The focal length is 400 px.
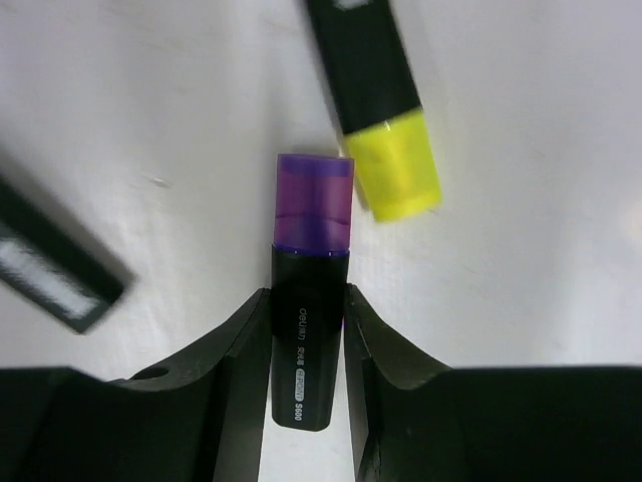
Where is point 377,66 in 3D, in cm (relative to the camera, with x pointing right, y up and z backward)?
(1.7, 5.4, -12.0)

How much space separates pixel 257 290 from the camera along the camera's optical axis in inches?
5.42

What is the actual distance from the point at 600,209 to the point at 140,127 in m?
0.178

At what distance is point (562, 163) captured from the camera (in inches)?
6.03

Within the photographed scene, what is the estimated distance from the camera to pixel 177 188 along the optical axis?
5.33 inches

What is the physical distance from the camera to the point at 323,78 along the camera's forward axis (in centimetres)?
13.2

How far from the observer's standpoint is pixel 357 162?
13.5cm

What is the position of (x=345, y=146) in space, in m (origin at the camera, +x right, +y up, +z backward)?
(0.008, 0.034, -0.139)

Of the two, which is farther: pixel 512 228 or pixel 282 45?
pixel 512 228

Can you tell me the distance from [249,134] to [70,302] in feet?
0.268

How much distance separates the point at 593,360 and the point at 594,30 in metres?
0.143

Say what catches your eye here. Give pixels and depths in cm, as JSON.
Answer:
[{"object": "purple-capped highlighter", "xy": [311, 301], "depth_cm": 13.2}, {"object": "yellow-capped highlighter", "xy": [386, 121], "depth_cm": 12.4}]

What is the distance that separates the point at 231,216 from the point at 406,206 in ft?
0.201

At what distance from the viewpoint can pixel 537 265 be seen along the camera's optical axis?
165 mm

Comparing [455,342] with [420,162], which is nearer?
[420,162]

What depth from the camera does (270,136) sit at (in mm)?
135

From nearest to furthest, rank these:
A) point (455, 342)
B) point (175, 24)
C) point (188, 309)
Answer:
1. point (175, 24)
2. point (188, 309)
3. point (455, 342)

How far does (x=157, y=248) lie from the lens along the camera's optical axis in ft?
0.460
